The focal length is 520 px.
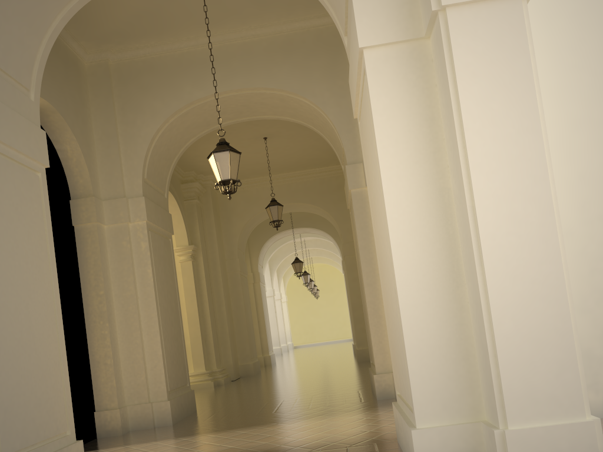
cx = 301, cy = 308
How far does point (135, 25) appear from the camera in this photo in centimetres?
840

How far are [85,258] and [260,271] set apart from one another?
14.1m

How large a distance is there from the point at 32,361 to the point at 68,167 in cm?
462

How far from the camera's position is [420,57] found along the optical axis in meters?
4.24

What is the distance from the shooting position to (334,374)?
1418 centimetres

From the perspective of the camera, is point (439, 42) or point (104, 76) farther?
point (104, 76)

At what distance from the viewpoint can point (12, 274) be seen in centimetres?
504

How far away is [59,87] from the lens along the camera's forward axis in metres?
7.99

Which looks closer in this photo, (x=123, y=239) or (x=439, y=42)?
(x=439, y=42)

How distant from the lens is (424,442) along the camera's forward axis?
4.10 m

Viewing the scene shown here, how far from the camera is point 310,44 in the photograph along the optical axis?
890 cm

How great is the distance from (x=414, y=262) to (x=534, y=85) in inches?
60.9

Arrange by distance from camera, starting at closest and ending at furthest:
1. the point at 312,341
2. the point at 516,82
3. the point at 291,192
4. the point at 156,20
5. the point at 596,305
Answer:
the point at 516,82
the point at 596,305
the point at 156,20
the point at 291,192
the point at 312,341

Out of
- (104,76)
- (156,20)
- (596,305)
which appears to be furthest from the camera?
(104,76)

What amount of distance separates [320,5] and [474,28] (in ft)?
18.4

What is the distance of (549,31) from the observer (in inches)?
219

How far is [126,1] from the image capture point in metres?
7.79

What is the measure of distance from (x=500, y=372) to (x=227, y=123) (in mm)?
8299

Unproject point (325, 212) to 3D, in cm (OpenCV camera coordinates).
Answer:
(83, -327, 1752)

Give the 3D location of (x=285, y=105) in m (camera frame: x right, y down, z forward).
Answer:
(-0.30, -3.76, 9.55)

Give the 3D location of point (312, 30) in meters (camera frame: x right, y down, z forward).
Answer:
(0.19, -4.80, 8.90)

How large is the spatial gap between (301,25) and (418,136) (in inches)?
232

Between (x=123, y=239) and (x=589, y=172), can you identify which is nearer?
(x=589, y=172)
